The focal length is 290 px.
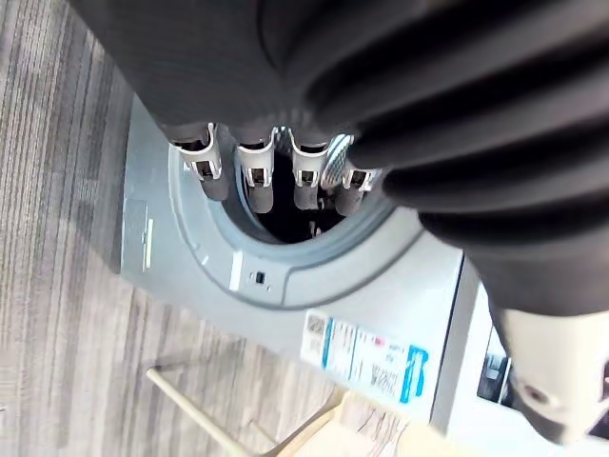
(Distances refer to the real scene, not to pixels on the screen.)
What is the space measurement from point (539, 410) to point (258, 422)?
1.280 m

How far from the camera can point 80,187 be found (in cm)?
54.9

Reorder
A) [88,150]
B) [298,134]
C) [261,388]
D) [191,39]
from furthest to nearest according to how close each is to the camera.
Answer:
[261,388] > [88,150] > [298,134] > [191,39]

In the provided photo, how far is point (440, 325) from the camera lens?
0.807 feet

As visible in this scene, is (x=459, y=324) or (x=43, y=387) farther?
(x=43, y=387)

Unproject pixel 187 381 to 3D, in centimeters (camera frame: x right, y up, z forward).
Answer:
(-37.0, -42.8, 86.0)

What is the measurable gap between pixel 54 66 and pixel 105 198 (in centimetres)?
23.5

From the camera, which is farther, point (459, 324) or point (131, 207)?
point (131, 207)

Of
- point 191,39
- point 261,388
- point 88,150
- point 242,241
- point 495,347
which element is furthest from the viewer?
point 261,388

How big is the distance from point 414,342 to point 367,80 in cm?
25.0

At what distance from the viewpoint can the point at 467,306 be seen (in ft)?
0.766

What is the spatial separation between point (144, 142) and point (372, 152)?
0.620 m

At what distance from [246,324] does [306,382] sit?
3.770ft

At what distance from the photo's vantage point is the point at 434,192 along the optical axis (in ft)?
0.228

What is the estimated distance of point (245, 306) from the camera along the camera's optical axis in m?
0.397

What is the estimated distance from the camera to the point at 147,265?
57.6 centimetres

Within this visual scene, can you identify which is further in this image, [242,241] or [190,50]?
[242,241]

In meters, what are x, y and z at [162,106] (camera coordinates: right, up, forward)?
(-0.042, 0.037, 0.082)

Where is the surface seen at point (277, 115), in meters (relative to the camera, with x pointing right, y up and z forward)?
(-0.010, 0.035, 0.084)

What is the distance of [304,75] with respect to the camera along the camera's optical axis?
6.6 cm

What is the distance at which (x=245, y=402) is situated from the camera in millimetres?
1073

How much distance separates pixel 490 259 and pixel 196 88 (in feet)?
0.280

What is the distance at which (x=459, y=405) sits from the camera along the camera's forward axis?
0.781 ft
